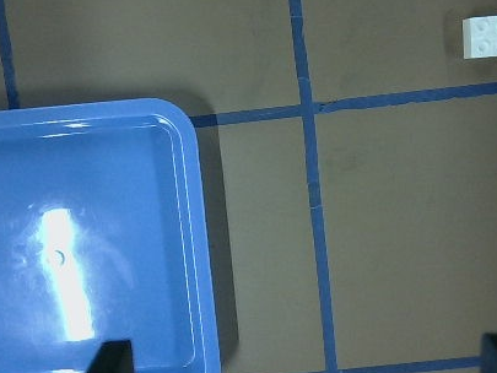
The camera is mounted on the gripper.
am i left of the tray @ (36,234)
no
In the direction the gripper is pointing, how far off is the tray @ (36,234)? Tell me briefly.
331 millimetres.
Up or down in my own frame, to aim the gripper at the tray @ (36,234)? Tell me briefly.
Shift down.
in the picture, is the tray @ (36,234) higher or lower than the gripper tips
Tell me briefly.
In the picture, the tray @ (36,234) appears higher than the gripper tips.
